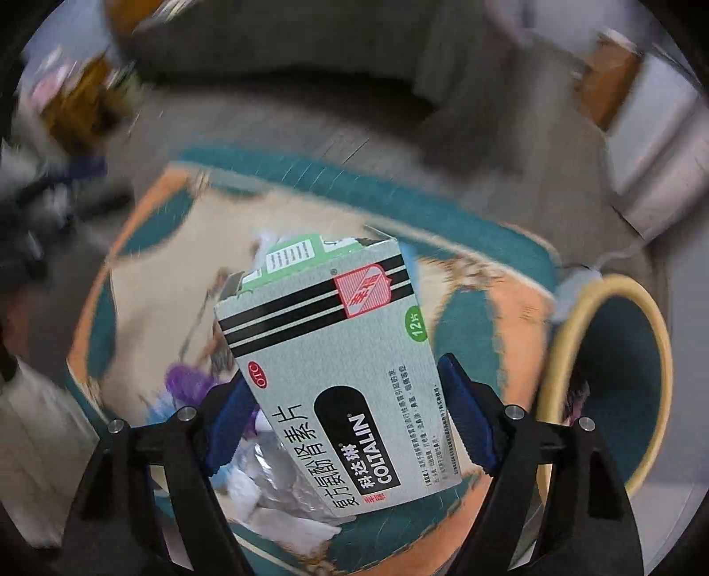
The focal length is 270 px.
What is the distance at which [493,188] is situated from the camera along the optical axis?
0.549 metres

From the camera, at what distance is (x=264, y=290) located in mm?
87

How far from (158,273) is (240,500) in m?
0.251

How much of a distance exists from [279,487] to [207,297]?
0.187 meters

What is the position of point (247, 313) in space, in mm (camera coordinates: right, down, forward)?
(-35, 8, 87)

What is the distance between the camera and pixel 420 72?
41.0cm

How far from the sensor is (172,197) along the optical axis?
0.949 feet

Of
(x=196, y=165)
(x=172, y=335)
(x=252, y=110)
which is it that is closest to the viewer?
(x=172, y=335)

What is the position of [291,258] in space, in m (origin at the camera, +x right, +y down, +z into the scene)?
(-0.021, -0.011, 0.094)

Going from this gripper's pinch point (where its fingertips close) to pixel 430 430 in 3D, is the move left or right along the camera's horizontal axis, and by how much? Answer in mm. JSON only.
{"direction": "right", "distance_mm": 31}

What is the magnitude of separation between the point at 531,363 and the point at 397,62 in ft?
2.063

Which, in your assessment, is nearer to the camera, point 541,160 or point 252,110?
point 541,160

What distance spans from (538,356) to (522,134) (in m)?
0.789

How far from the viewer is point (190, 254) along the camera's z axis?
262 mm

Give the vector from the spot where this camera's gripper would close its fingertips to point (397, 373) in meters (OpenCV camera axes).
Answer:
(0.015, -0.007, -0.037)

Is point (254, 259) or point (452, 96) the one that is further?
point (452, 96)

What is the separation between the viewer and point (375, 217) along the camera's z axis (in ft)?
0.814

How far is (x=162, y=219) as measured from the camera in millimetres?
282

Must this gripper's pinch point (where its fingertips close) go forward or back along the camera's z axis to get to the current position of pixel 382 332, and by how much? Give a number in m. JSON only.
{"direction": "back", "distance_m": 0.039}

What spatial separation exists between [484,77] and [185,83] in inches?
52.98

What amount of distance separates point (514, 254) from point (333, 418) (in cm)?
22.5

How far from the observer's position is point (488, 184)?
1.811ft

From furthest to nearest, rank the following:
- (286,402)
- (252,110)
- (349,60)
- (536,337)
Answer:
(252,110) > (349,60) > (536,337) > (286,402)

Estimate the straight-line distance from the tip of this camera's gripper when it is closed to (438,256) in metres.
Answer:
0.144

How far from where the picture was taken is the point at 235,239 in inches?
10.34

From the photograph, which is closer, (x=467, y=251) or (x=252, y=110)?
(x=467, y=251)

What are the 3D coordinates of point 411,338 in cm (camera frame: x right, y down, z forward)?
(2.1, 1.6, 9.1)
